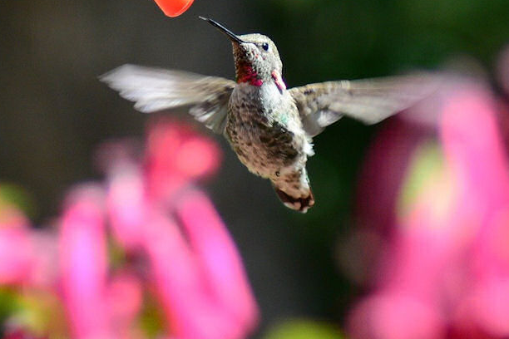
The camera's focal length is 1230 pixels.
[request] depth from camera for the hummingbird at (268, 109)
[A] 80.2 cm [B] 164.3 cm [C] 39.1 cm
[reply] C
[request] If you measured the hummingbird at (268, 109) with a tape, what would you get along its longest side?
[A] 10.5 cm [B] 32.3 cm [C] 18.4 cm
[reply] A
